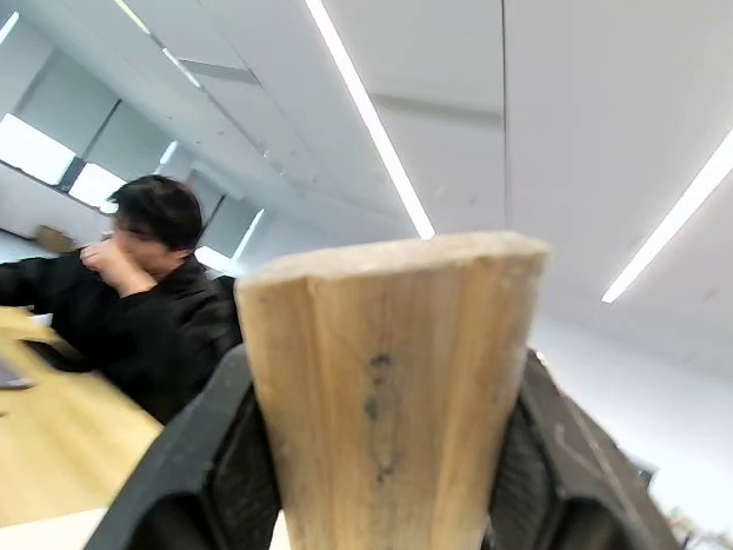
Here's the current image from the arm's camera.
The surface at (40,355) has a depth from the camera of 31in.
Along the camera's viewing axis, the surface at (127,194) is 34in out.
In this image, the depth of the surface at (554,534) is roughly 2in.
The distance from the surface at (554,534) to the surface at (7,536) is 21in.
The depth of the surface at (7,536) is 13in.
